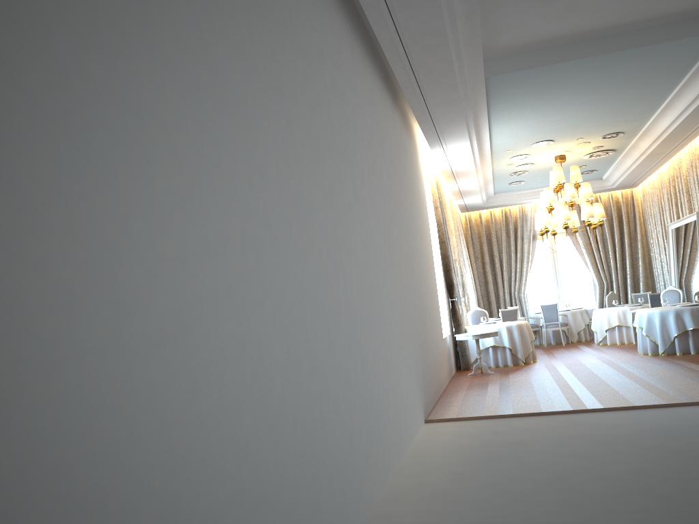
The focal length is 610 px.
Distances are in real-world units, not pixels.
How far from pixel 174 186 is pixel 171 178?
0.03 meters

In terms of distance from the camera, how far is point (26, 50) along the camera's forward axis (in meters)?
1.54

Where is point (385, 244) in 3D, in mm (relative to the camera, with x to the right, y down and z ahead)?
(368, -179, 6225)

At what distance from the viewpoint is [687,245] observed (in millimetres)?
12825

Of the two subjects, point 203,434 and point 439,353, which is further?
point 439,353

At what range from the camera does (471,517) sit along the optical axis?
3.92m

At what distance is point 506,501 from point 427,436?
2.40 m

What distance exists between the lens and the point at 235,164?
2749 millimetres

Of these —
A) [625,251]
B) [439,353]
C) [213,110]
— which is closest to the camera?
[213,110]

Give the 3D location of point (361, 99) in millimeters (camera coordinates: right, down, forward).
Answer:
(118, -1607, 5975)

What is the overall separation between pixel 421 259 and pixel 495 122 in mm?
2985

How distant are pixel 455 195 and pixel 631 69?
7018mm

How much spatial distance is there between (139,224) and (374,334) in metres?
3.42

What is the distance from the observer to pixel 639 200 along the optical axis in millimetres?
17396

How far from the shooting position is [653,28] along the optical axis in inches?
302

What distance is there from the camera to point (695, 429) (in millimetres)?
5548

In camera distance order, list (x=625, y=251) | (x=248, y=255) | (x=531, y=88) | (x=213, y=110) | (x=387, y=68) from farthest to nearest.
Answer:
(x=625, y=251)
(x=531, y=88)
(x=387, y=68)
(x=248, y=255)
(x=213, y=110)

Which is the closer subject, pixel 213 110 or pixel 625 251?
pixel 213 110

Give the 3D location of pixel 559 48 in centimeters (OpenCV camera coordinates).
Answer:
(275, -280, 794)

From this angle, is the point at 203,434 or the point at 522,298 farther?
the point at 522,298

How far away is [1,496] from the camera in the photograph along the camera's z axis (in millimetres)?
1296

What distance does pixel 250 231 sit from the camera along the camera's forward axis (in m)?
2.82

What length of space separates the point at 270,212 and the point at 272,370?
0.81 metres
